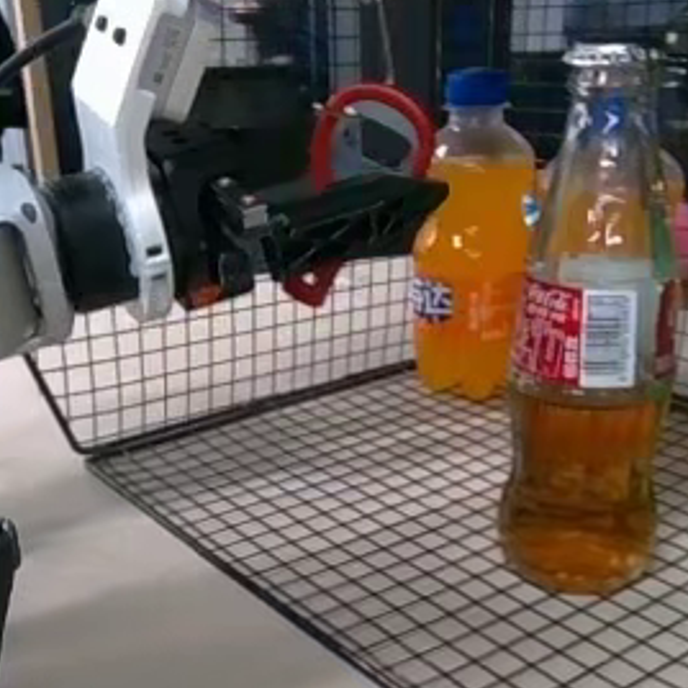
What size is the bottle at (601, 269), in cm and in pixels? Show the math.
True span ≈ 17.2 cm
Endpoints: (566, 592), (627, 46)
Span in the image = √((627 - 566)² + (592 - 46)²) = 549 px
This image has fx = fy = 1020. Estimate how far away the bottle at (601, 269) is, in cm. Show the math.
Depth = focal length · true span / span in the image = 1020 · 17.2 / 549 = 32.0 cm
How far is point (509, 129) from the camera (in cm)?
46.7
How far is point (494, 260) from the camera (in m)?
0.469
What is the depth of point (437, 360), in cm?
50.5
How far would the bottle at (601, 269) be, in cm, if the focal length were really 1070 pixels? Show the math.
Depth = focal length · true span / span in the image = 1070 · 17.2 / 549 = 33.5 cm
